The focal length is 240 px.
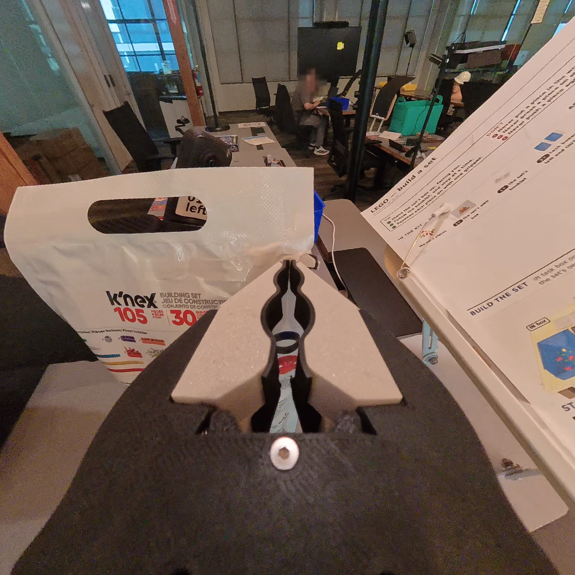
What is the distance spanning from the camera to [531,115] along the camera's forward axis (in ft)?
0.790

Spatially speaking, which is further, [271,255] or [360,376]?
[271,255]

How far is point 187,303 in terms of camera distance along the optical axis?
0.162 metres

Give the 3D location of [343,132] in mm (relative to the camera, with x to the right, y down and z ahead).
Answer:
(555, -1521, 2372)

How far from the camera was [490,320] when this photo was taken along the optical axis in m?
0.192

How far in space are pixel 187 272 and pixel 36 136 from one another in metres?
4.198

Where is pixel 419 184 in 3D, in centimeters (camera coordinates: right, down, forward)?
(16.8, -13.1, 30.6)

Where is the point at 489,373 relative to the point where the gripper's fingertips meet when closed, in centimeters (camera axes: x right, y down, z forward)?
(14.2, 7.6, 1.8)

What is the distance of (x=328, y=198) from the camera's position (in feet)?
9.608

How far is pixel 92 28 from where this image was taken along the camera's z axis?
3.804 meters

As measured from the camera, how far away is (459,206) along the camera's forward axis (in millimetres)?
255

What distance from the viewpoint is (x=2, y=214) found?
1.830ft

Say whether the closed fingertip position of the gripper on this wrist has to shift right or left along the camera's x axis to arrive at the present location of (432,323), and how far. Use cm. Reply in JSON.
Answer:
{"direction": "right", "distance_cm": 13.6}

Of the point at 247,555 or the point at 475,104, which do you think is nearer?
the point at 247,555

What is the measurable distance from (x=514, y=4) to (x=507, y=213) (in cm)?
784.4

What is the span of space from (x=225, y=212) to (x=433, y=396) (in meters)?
0.130

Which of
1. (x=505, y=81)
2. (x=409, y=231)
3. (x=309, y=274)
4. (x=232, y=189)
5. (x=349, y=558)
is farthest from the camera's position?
(x=505, y=81)

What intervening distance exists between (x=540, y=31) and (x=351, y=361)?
767.4cm

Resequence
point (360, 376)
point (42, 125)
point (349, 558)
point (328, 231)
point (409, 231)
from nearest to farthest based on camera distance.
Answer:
point (349, 558) < point (360, 376) < point (409, 231) < point (328, 231) < point (42, 125)

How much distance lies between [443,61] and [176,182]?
7.550 feet

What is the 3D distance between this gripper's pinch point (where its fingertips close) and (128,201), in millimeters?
144

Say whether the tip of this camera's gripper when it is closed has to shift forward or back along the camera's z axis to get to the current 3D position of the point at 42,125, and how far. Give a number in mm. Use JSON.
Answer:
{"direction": "forward", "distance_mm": 2614}

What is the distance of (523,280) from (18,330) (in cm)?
48.3

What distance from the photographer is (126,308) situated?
0.547 ft

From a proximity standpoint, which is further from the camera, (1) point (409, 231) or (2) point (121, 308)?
(1) point (409, 231)

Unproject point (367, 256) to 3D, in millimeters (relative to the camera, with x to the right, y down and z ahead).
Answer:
(187, -73, 566)

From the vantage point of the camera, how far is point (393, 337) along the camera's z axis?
8.3 centimetres
